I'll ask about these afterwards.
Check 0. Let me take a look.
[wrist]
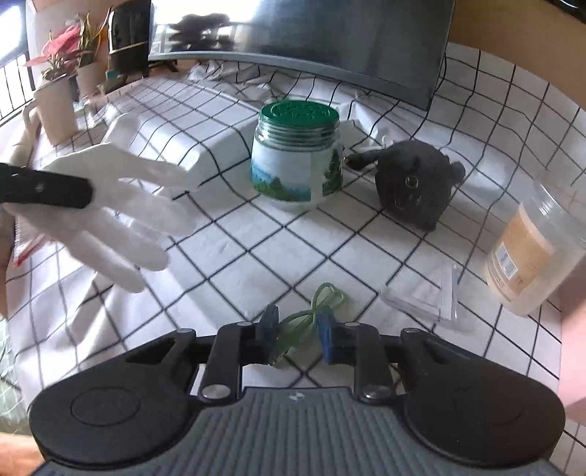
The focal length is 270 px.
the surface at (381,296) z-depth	183 millimeters
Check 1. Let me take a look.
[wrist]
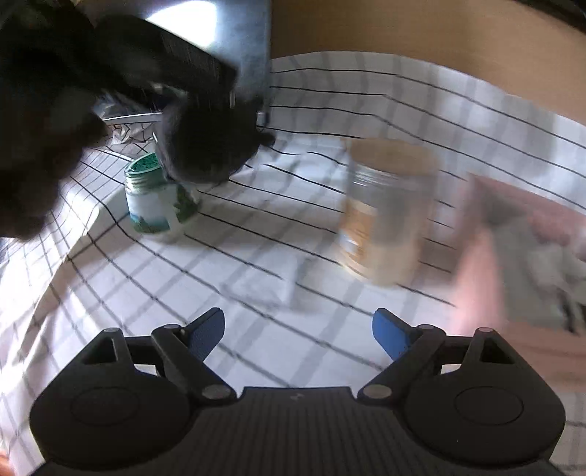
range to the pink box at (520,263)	169 millimeters
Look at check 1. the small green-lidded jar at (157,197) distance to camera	239 millimeters
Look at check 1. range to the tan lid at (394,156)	182 millimeters
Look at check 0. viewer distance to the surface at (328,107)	210 millimeters
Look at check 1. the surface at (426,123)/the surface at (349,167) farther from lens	The surface at (426,123)
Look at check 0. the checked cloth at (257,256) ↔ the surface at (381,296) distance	96 millimeters
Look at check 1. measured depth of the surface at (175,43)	85 millimeters
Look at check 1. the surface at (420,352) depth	72 millimeters
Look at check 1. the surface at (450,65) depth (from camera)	247 millimeters
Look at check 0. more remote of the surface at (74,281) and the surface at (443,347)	The surface at (74,281)
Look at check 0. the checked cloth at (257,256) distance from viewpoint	207 millimeters
